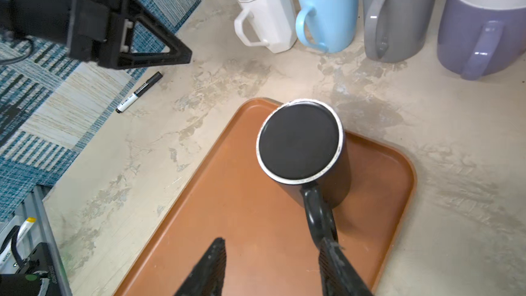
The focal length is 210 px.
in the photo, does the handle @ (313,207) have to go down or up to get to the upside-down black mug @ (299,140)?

Up

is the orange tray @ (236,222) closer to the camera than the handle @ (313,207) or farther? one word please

Farther

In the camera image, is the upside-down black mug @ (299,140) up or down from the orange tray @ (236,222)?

Up

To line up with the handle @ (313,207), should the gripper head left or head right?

Right

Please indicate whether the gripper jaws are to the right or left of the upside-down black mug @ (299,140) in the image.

Left

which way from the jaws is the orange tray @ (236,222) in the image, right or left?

Left

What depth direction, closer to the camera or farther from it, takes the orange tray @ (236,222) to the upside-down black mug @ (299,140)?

Closer

